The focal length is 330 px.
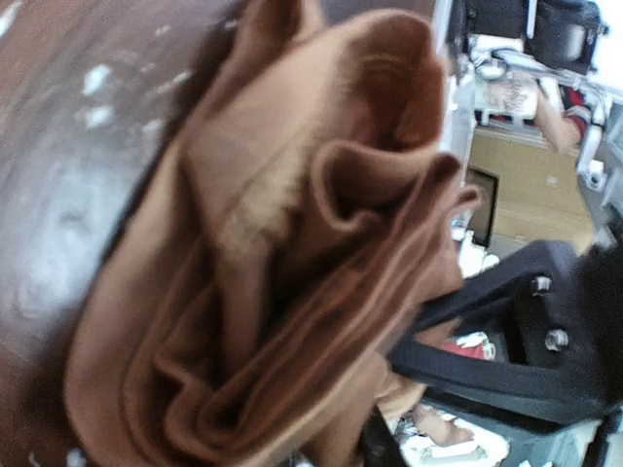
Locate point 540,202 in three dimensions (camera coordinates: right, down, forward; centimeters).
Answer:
(149.7, -27.2, 188.0)

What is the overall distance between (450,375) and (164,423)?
0.247ft

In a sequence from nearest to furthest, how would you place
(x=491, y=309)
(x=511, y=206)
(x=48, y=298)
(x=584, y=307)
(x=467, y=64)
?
(x=48, y=298) → (x=584, y=307) → (x=491, y=309) → (x=467, y=64) → (x=511, y=206)

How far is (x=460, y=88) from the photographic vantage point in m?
0.348

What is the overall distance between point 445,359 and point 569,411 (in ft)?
0.158

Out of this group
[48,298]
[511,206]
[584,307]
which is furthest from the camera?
[511,206]

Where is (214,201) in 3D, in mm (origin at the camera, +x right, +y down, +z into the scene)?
(-16, -6, 46)

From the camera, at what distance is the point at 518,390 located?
7.6cm

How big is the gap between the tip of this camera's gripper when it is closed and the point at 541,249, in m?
0.093

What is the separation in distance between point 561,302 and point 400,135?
8.1 centimetres

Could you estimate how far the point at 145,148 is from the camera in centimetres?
3.8

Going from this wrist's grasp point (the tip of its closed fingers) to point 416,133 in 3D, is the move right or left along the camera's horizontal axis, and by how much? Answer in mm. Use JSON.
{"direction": "right", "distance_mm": 18}

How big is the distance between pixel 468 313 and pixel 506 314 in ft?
0.089

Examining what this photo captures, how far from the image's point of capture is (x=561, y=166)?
6.276 ft

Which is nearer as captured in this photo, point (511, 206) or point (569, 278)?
point (569, 278)

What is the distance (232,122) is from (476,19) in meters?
0.349

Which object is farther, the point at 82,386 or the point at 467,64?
the point at 467,64

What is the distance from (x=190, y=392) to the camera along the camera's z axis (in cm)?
5.1

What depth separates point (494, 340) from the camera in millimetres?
119

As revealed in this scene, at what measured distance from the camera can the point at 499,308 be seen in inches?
4.65

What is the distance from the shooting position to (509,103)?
569mm

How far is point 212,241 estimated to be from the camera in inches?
1.92

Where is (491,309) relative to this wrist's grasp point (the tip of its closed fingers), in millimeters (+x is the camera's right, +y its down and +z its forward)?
(67, -26, 23)

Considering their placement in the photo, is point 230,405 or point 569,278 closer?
point 230,405

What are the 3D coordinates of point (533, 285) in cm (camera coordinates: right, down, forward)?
(7.8, 1.6, 10.2)

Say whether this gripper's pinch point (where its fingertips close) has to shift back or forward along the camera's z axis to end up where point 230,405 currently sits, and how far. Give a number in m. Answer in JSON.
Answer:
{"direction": "back", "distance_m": 0.040}
